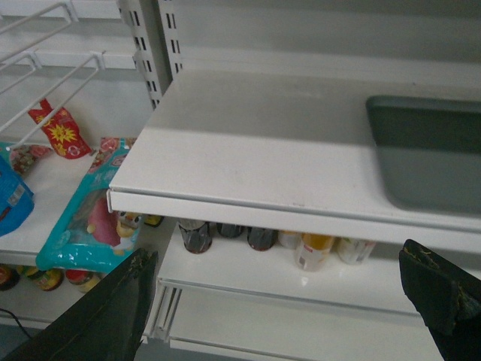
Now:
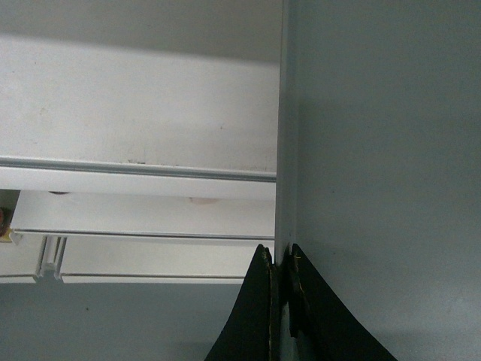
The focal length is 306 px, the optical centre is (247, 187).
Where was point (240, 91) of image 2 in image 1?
[363, 163]
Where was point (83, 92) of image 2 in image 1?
[259, 162]
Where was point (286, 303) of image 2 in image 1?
on the gripper
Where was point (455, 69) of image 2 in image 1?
out of view
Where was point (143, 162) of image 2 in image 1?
[303, 205]
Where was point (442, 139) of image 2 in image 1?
out of view
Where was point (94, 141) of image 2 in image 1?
[269, 191]
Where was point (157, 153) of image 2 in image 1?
[311, 200]
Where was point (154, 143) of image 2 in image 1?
[308, 194]
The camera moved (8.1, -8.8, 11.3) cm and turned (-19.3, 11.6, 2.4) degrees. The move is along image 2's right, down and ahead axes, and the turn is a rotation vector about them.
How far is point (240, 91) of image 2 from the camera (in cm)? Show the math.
Match in image 1: (363, 163)
Lens distortion: small
Without the rotation = (363, 163) rotated by (19.3, -11.6, -2.4) degrees = (299, 53)
Parallax in x = 299 − 240 = 59 px
Pixels from centre = 299 − 247 = 52 px
Depth = (focal length × move right − pixels from centre × move ahead) / parallax = (306 × 8.1 − 52 × 11.3) / 59 = (2478.6 − 587.6) / 59 = 1891 / 59 = 32.1 cm
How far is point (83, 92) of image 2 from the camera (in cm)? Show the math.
Match in image 1: (259, 162)
Lens distortion: small
Without the rotation = (259, 162) rotated by (19.3, -11.6, -2.4) degrees = (191, 50)
Parallax in x = 191 − 83 = 108 px
Pixels from centre = 191 − 247 = -56 px
Depth = (focal length × move right − pixels from centre × move ahead) / parallax = (306 × 8.1 − (-56) × 11.3) / 108 = (2478.6 − (-632.8)) / 108 = 3111.4 / 108 = 28.8 cm
